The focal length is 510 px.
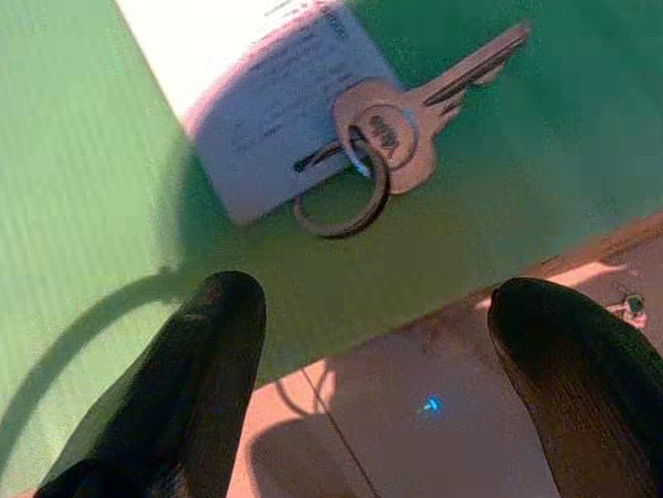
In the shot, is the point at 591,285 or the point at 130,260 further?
the point at 591,285

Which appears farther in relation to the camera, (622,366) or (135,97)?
(135,97)

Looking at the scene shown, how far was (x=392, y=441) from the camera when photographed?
598mm

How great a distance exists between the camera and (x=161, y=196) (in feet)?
0.503

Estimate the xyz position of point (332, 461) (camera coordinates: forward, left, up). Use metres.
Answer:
(0.601, -0.001, -0.257)

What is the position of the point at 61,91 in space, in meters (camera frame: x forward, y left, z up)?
(0.175, 0.093, 0.054)

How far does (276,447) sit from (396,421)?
15.1 cm

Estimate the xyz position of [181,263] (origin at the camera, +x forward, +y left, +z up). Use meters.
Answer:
(0.146, 0.043, -0.004)

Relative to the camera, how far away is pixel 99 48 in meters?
0.176

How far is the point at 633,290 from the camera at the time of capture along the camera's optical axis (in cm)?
58.1

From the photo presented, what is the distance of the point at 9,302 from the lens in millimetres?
154

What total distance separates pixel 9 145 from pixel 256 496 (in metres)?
0.543

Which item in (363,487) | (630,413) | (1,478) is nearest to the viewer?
(630,413)

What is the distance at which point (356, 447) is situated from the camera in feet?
1.973

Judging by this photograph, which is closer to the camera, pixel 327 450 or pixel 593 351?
pixel 593 351

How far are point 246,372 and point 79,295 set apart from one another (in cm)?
8.7

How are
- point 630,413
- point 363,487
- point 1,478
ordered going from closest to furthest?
1. point 630,413
2. point 1,478
3. point 363,487

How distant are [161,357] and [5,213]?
0.420ft

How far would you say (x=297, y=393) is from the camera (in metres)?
0.625

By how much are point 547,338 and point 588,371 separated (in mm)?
13

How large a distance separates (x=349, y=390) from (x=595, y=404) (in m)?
0.571

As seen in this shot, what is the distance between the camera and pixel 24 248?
0.159 m

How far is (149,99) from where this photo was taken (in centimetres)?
16.4
